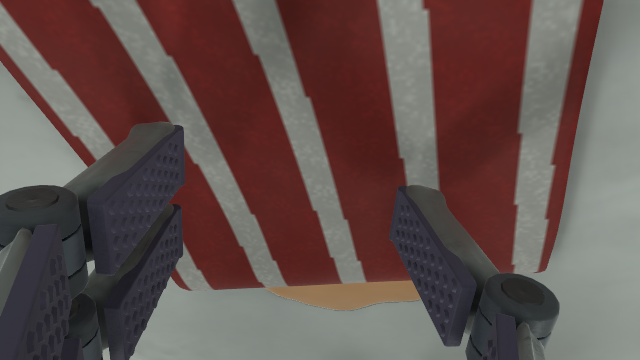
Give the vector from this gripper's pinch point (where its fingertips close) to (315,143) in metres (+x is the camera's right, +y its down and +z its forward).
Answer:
(0.007, -0.024, 0.012)

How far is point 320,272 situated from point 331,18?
108mm

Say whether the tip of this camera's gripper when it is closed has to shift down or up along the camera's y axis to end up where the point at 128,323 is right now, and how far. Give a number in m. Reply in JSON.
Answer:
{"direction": "down", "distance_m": 0.019}

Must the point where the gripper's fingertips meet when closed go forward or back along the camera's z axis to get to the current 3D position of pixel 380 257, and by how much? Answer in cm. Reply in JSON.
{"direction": "forward", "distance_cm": 4.9}

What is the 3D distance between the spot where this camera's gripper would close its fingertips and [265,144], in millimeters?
30

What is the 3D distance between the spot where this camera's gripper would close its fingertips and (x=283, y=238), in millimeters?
48

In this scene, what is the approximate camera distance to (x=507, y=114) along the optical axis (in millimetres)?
128

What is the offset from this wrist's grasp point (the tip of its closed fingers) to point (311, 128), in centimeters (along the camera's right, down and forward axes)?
(0.5, -2.8, 0.8)

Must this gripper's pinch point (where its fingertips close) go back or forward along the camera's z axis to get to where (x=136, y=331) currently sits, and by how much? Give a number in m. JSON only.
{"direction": "back", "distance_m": 0.018}

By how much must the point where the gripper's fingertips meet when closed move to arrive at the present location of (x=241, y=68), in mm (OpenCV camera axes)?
(-13, -43, -5)

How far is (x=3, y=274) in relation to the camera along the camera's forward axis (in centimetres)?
6.9

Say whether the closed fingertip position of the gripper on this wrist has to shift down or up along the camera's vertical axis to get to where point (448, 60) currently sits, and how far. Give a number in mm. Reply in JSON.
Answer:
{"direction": "up", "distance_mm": 43}

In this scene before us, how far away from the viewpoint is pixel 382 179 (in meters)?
0.153

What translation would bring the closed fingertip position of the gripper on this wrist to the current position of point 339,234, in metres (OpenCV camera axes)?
(0.015, 0.007, 0.042)

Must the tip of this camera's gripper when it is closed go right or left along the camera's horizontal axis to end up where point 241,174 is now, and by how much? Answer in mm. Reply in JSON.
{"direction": "left", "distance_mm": 18}

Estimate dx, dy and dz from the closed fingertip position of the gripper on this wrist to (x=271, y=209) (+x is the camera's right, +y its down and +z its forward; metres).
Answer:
(-0.009, -0.003, 0.037)

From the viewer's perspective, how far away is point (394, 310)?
0.226m

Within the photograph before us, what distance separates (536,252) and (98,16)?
157 mm

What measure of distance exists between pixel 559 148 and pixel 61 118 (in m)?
0.147

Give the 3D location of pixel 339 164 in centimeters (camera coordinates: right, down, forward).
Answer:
(0.6, -0.5, 15.0)
